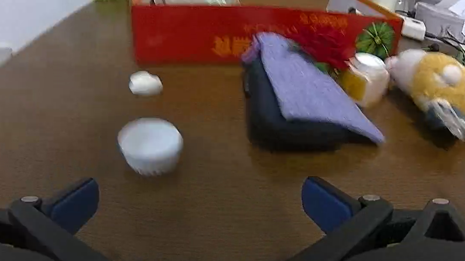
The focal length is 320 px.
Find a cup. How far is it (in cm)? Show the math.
Location: (149, 145)
Edges: (118, 146), (183, 146)
Apparent span = 183 - 118 = 65 px
Physical span ≈ 4.2 cm
Depth = focal length × physical span / apparent span = 320 × 4.2 / 65 = 20.7 cm
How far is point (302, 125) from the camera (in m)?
0.214
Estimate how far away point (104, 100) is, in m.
0.286
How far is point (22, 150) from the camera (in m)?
0.217
